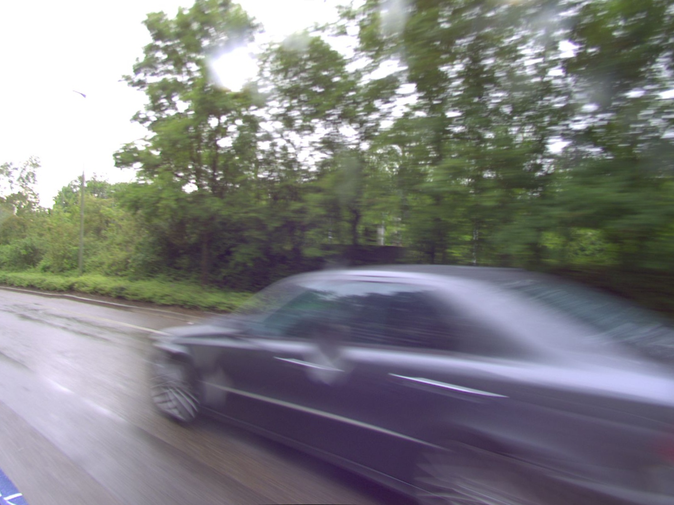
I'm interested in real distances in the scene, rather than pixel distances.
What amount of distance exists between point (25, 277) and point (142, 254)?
32.4 feet

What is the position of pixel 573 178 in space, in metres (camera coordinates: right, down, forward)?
(3.63, -1.11, 6.72)

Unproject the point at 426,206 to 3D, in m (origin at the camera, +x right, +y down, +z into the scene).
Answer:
(1.68, -0.85, 8.03)

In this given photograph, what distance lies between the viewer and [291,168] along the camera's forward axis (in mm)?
9988

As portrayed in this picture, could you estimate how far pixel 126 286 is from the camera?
42.0 ft

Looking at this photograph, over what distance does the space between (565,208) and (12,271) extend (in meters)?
27.2

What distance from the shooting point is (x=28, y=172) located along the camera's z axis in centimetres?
2987

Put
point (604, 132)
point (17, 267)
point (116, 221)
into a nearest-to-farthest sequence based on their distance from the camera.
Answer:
1. point (604, 132)
2. point (116, 221)
3. point (17, 267)

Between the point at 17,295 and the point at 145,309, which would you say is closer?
the point at 145,309

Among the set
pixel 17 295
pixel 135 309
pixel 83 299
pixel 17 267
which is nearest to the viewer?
pixel 135 309

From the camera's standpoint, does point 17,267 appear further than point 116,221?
Yes

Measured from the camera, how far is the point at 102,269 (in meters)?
17.2

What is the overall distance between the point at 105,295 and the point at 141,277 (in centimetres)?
157

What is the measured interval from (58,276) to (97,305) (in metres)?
7.96

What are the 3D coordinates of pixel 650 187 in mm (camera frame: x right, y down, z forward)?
(3874, -793, 5453)

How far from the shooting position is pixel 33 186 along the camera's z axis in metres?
29.7

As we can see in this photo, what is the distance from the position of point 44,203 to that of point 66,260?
15.7 metres

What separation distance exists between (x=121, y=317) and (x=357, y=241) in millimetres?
6190

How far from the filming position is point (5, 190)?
31996 mm

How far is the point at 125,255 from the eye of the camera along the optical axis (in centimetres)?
1555

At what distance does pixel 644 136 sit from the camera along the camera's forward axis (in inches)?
305

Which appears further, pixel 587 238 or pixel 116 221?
pixel 116 221

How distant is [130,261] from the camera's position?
1542 centimetres
